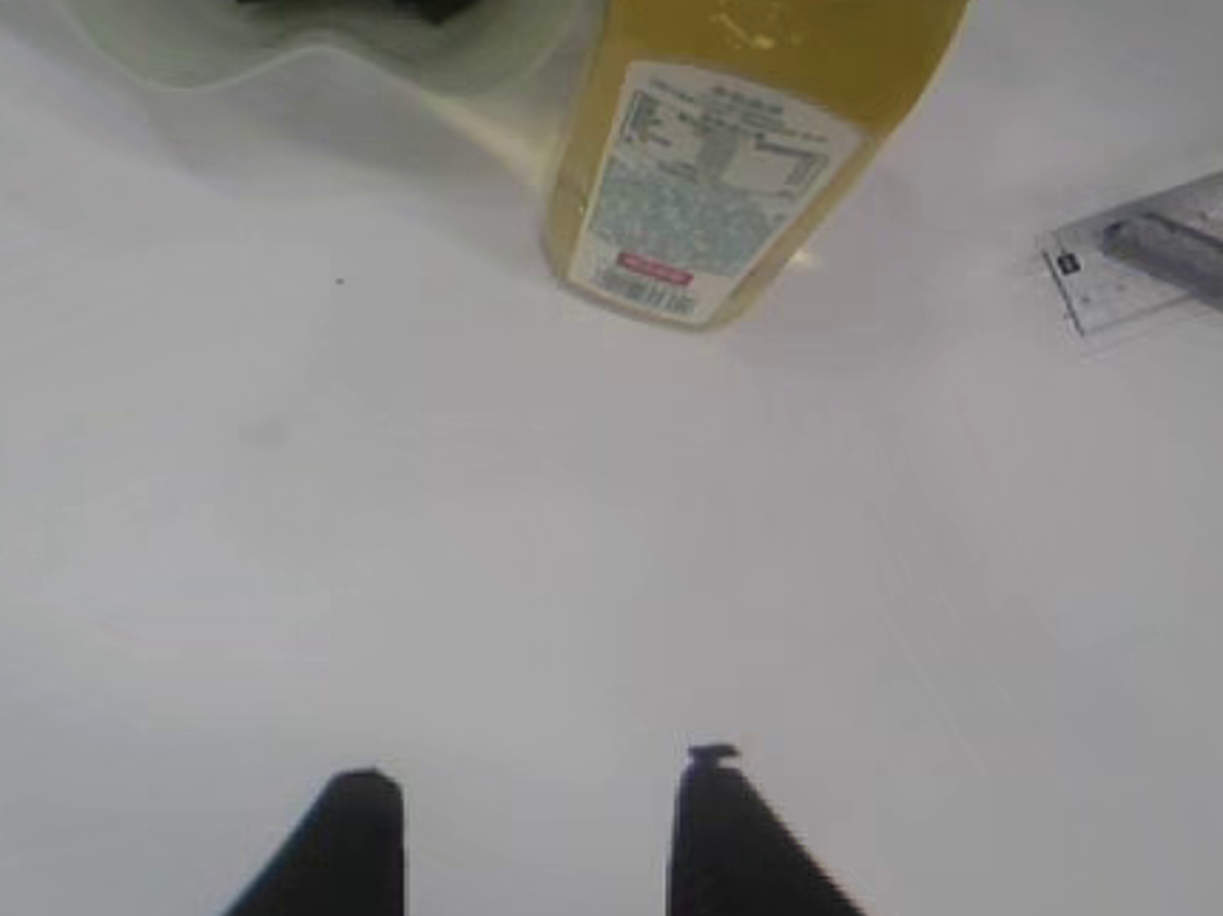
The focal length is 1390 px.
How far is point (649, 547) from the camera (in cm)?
34.8
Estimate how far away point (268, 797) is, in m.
0.329
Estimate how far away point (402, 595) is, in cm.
34.0
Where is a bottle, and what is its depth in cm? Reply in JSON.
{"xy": [786, 7], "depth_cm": 22.5}
